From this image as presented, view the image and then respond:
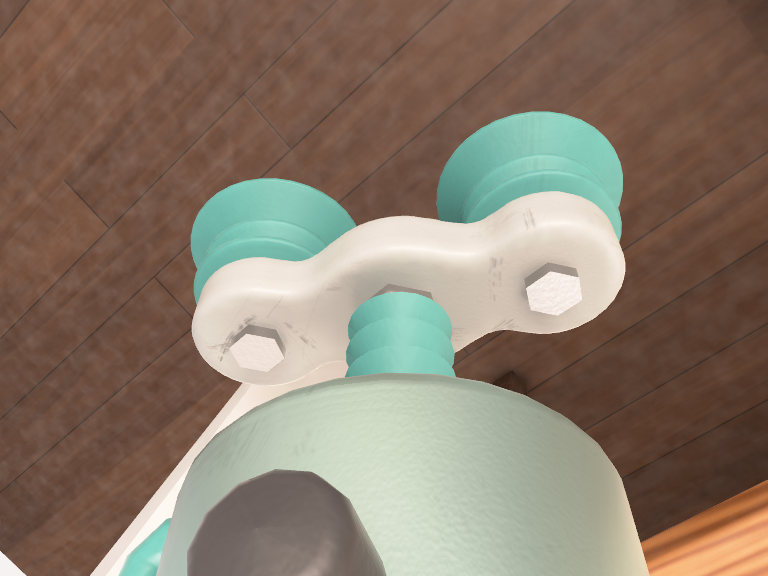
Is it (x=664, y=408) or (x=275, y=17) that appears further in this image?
(x=664, y=408)

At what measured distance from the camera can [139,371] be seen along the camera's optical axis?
1.699 meters

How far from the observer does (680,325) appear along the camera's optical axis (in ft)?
4.602

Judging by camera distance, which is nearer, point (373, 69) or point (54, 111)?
point (373, 69)

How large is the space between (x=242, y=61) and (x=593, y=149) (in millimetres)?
1369

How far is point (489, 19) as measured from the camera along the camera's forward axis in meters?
1.275

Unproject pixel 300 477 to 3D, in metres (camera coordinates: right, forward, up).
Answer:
(-0.006, 0.049, -0.013)

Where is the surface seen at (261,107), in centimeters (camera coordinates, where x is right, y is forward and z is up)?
(-24.1, 141.3, 35.5)

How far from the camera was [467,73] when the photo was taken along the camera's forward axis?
4.312ft

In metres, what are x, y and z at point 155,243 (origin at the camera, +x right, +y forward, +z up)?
(-0.498, 1.568, 0.097)

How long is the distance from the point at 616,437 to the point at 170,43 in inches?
47.60

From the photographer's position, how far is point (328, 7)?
52.02 inches

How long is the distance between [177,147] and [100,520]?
3.428 feet

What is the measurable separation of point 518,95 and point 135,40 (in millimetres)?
754

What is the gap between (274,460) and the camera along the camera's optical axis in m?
0.064

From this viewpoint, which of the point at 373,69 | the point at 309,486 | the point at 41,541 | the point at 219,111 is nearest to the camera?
the point at 309,486

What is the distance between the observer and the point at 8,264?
1664mm

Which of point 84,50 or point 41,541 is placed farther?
point 41,541

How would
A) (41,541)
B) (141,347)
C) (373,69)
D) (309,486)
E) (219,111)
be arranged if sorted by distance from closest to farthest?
1. (309,486)
2. (373,69)
3. (219,111)
4. (141,347)
5. (41,541)

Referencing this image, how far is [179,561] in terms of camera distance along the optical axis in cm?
6.4

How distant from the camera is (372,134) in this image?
138.9 centimetres

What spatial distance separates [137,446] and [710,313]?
1.345 metres

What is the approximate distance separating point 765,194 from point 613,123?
0.299 m
